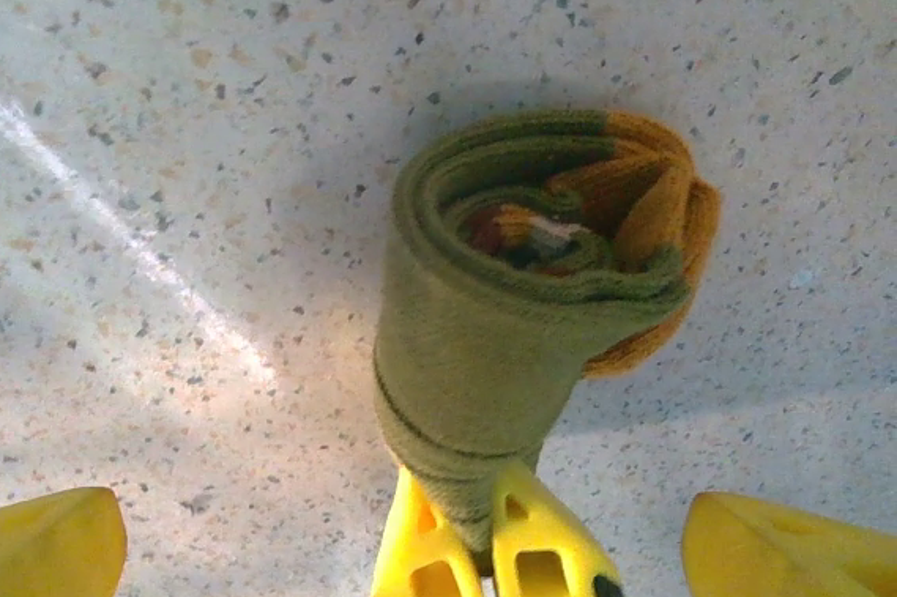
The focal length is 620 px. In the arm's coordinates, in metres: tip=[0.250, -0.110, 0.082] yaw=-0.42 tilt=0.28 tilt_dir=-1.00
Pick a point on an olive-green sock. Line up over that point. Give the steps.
Olive-green sock: pixel (519, 300)
Going straight down, the gripper lands at: (333, 267)
Offset right in the image ≈ 0.025 m
Offset up in the image ≈ 0.023 m (measured parallel to the ground, though from here the point appears below the landing spot)
Image right, in the arm's axes = (cos(yaw), sin(yaw)) = (cos(-0.42), sin(-0.42)) = (0.913, -0.408)
Image up, in the arm's axes = (-sin(yaw), cos(yaw)) = (0.408, 0.913)
Move = offset right × image right + offset up × image up = 0.025 × (0.913, -0.408) + 0.023 × (0.408, 0.913) = (0.032, 0.011) m
New position = tip + move = (0.250, -0.110) + (0.032, 0.011) = (0.282, -0.099) m
Distance to move = √(0.032² + 0.011²) = 0.034 m
Lined up already (within 0.02 m)? 0.034 ≥ 0.02, so no
